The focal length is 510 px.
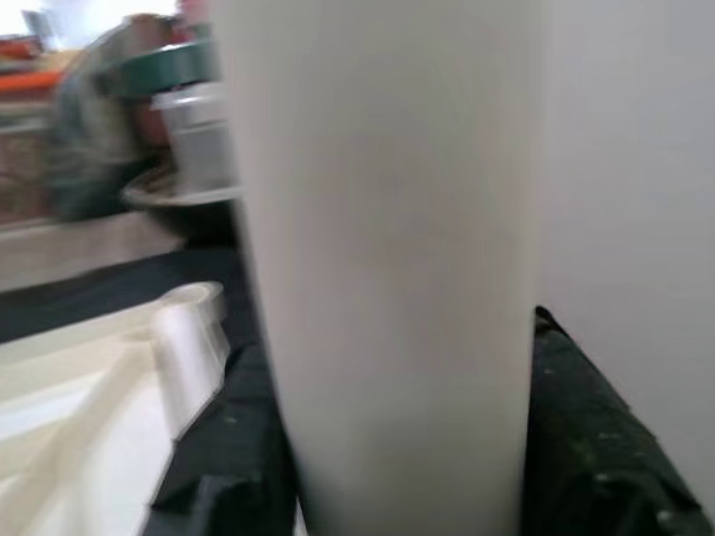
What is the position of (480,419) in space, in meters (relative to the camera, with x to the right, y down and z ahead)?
(0.014, 0.017, 0.056)

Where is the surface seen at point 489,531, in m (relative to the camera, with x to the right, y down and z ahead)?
(0.016, 0.033, 0.063)

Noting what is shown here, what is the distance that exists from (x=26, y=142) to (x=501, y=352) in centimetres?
116.0

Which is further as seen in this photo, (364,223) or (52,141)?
(52,141)

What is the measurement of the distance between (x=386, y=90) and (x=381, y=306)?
23mm

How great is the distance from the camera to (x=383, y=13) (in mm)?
51

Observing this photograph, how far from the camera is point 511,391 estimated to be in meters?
0.06

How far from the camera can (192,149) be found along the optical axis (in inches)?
27.89

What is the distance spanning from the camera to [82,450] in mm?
371

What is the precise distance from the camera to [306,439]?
0.06m

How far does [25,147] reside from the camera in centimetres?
97.3

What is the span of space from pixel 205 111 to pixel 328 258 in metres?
0.69

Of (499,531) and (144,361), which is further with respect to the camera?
(144,361)

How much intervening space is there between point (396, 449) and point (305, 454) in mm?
12

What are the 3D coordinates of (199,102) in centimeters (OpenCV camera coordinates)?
(-21.3, -22.2, 67.0)

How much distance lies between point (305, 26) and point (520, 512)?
0.06 meters

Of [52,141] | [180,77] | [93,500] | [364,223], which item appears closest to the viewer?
[364,223]

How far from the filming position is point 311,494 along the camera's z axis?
0.209ft

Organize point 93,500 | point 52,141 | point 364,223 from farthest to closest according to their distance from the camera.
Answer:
point 52,141, point 93,500, point 364,223

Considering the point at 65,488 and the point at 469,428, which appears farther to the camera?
the point at 65,488

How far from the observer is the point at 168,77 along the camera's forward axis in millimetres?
696

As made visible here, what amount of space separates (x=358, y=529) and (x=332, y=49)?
56 millimetres

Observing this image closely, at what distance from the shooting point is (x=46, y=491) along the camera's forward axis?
34.1 cm
